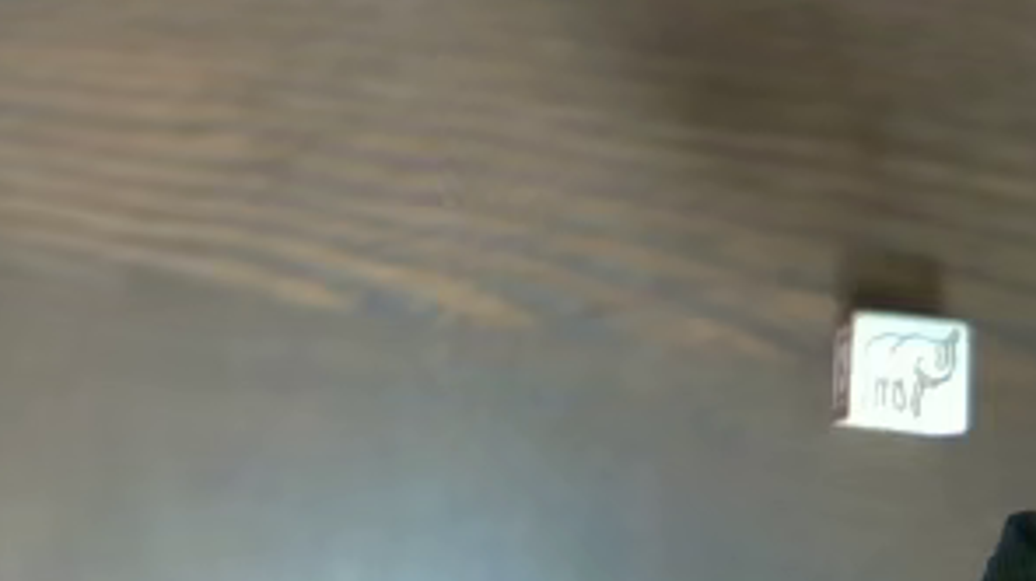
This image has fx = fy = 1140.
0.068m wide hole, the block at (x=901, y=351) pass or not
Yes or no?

yes

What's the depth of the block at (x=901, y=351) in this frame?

30.9cm

